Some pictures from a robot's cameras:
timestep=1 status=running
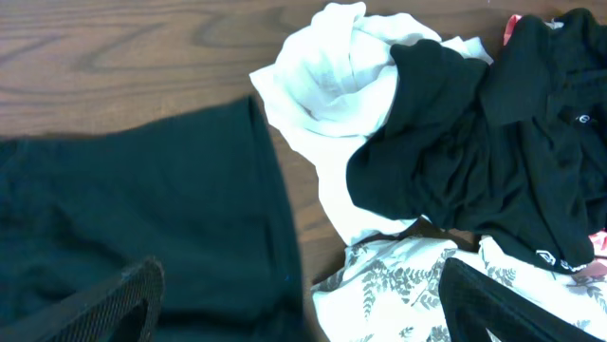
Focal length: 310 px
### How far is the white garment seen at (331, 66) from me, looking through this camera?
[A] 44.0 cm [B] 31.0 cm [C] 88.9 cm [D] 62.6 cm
[B] 31.0 cm

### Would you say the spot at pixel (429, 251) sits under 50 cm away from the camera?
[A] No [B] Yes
[B] Yes

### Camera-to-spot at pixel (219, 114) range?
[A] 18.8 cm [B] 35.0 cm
[B] 35.0 cm

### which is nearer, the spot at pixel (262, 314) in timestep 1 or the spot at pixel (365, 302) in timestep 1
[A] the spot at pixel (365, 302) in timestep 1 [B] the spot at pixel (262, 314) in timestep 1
[A] the spot at pixel (365, 302) in timestep 1

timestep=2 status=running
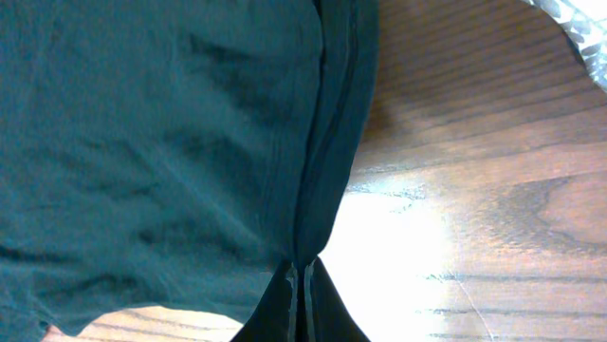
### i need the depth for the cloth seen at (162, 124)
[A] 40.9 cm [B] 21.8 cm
[B] 21.8 cm

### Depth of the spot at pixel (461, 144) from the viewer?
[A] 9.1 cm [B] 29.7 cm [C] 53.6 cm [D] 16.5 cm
[D] 16.5 cm

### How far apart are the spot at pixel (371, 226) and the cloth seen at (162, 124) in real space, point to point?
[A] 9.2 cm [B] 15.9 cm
[B] 15.9 cm

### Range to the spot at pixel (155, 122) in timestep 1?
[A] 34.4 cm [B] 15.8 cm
[A] 34.4 cm

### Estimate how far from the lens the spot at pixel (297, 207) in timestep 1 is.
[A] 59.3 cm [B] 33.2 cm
[B] 33.2 cm

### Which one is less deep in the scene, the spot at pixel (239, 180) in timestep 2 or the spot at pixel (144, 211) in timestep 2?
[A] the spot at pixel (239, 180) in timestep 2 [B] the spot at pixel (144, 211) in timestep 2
[A] the spot at pixel (239, 180) in timestep 2

